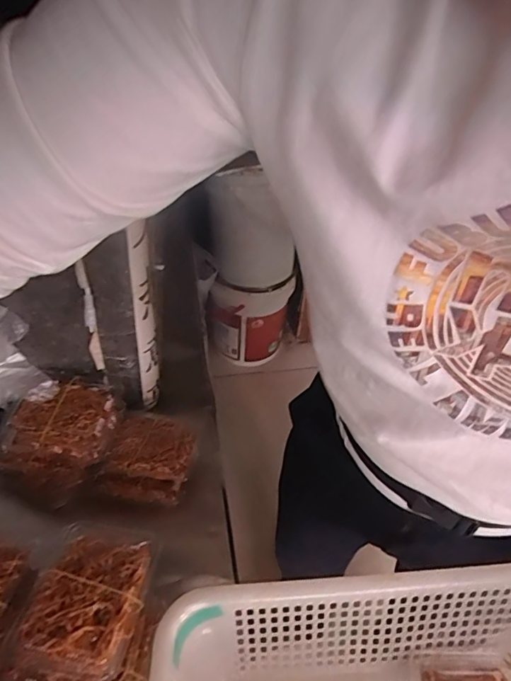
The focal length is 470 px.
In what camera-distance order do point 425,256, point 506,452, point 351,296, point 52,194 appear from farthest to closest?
point 506,452 > point 351,296 > point 425,256 > point 52,194

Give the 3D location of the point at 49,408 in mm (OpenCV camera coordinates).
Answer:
(-238, 79, 542)

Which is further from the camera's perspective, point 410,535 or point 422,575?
point 410,535

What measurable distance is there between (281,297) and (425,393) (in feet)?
4.573

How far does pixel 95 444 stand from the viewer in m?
0.527

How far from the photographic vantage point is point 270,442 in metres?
1.470

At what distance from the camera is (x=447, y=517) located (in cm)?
40.6

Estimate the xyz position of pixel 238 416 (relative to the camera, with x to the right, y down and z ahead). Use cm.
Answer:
(-5.4, 24.8, 153.0)

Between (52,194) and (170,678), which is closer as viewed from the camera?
(52,194)

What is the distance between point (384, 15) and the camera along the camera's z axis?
168 mm

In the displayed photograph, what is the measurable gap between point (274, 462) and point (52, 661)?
1.102 metres

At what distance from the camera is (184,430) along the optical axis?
593mm

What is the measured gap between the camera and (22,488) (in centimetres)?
54.8

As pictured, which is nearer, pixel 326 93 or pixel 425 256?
pixel 326 93

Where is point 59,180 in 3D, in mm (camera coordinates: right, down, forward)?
(-90, -73, 216)

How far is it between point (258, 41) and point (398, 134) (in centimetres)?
6.5

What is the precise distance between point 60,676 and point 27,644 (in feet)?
0.115

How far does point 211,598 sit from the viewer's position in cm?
38.7

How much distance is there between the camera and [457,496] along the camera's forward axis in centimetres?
37.0

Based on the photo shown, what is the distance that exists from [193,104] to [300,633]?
42.0 centimetres

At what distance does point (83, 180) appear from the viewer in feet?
0.710

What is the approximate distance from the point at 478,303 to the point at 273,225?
1272 mm

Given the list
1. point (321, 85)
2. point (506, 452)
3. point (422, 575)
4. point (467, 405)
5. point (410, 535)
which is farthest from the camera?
point (410, 535)
